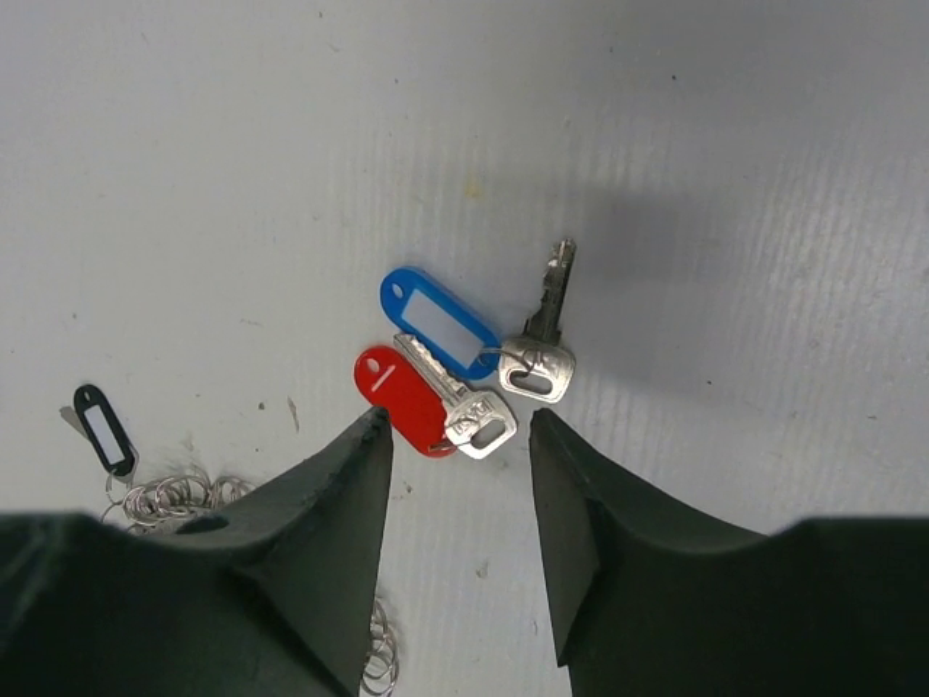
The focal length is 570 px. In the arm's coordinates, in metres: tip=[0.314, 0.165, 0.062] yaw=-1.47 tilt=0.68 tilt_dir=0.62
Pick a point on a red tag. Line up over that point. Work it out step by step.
Red tag: pixel (388, 381)
Going straight down, the gripper lands at: (509, 370)
Gap right in the image ≈ -0.046 m
Gap up in the image ≈ -0.010 m
Image right, in the arm's axes = (cos(yaw), sin(yaw)) = (cos(-1.47), sin(-1.47)) = (0.101, -0.995)
Image up, in the arm's axes = (-sin(yaw), cos(yaw)) = (0.995, 0.101)
Move = gap right * image right + gap up * image up = -0.046 * (0.101, -0.995) + (-0.010) * (0.995, 0.101) = (-0.015, 0.045) m
Target = tip + move = (0.314, 0.165) + (-0.015, 0.045) = (0.299, 0.210) m
Distance to move = sqrt((-0.015)^2 + 0.045^2) = 0.047 m
Already lined up (within 0.02 m)? 0.047 >= 0.02, so no
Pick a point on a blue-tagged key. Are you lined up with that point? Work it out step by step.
Blue-tagged key: pixel (417, 304)
Going straight down, the gripper lands at: (509, 370)
Gap right in the image ≈ -0.033 m
Gap up in the image ≈ 0.019 m
Image right, in the arm's axes = (cos(yaw), sin(yaw)) = (cos(-1.47), sin(-1.47)) = (0.101, -0.995)
Image up, in the arm's axes = (-sin(yaw), cos(yaw)) = (0.995, 0.101)
Move = gap right * image right + gap up * image up = -0.033 * (0.101, -0.995) + 0.019 * (0.995, 0.101) = (0.016, 0.035) m
Target = tip + move = (0.314, 0.165) + (0.016, 0.035) = (0.330, 0.200) m
Distance to move = sqrt(0.016^2 + 0.035^2) = 0.038 m
Lined up (within 0.02 m)? 0.038 >= 0.02, so no
